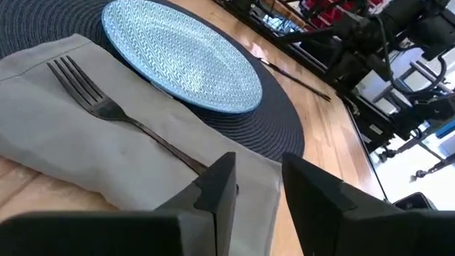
To line up with the gripper, the grey napkin @ (92, 151) must be moved to the right in this image.
As viewed by the camera, the blue plate @ (179, 53) sits, relative to the gripper fingers, on the left.
The gripper backs away from the fork @ (78, 85) by moving to the right.
the depth move for the blue plate @ (179, 53) to reach the fork @ (78, 85), relative to the camera, is closer
the grey napkin @ (92, 151) is the destination; in depth from the camera, the blue plate @ (179, 53) goes closer
